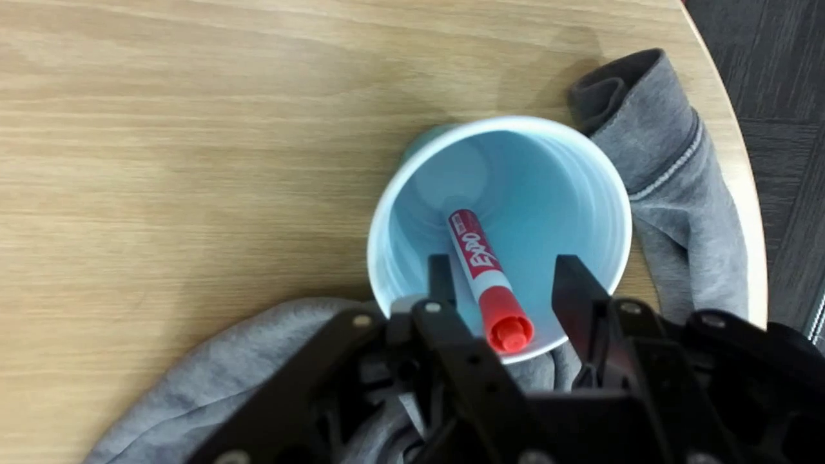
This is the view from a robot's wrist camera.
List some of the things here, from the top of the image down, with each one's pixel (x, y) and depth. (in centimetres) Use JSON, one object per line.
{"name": "gray cloth", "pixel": [635, 107], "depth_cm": 23.8}
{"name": "light blue cup", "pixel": [539, 190], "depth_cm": 23.6}
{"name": "red Expo marker", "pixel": [507, 328], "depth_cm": 18.0}

